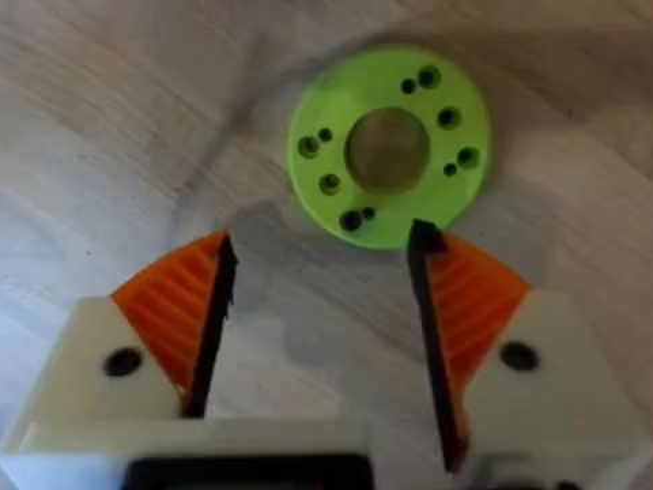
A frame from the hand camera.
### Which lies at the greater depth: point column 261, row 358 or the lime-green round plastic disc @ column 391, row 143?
point column 261, row 358

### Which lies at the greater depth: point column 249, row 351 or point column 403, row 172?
point column 249, row 351

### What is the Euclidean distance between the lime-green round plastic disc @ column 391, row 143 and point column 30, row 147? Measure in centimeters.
18.6 centimeters

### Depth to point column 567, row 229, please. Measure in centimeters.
24.9 centimeters

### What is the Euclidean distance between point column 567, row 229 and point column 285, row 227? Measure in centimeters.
14.0 centimeters

